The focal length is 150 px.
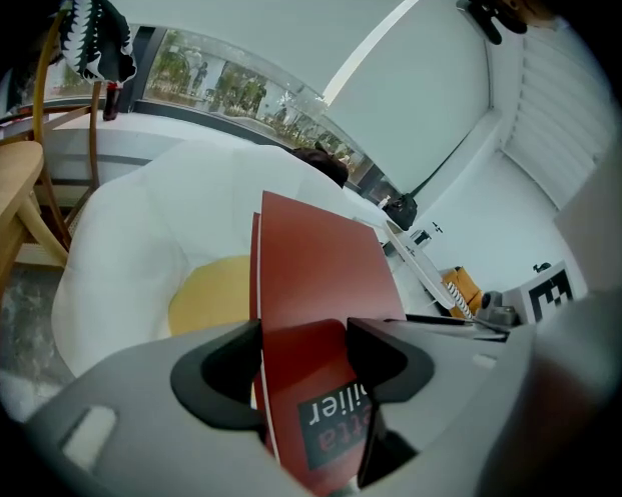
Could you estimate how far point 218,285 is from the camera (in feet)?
1.05

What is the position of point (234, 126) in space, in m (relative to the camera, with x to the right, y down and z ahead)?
(-0.370, -0.602, 0.571)

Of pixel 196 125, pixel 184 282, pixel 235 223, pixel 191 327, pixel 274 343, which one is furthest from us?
pixel 196 125

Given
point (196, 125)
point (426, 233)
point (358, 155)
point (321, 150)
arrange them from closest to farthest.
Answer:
1. point (196, 125)
2. point (321, 150)
3. point (358, 155)
4. point (426, 233)

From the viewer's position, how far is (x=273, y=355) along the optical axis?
7.1cm

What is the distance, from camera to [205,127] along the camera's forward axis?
50.3 cm

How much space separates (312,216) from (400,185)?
176.8 centimetres

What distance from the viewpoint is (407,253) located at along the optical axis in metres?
0.56

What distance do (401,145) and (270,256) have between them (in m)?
1.38

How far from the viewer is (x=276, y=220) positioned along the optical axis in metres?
0.11

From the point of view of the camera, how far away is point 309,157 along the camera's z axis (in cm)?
69.2

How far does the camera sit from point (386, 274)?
0.14 m

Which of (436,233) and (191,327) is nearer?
(191,327)

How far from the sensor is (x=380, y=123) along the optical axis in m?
0.73

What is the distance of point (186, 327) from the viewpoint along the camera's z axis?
21.8 centimetres

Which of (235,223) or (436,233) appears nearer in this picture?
(235,223)

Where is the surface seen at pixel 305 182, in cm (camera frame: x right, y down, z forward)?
(-1.7, -22.8, 49.6)

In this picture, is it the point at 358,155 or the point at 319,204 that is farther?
the point at 358,155

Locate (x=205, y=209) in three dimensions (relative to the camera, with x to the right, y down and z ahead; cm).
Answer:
(-26.7, -9.9, 33.2)

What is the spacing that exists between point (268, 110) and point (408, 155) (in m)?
1.17

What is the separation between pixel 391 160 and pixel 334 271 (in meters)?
1.35

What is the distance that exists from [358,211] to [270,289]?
1076 mm

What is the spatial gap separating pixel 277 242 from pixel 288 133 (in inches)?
36.47
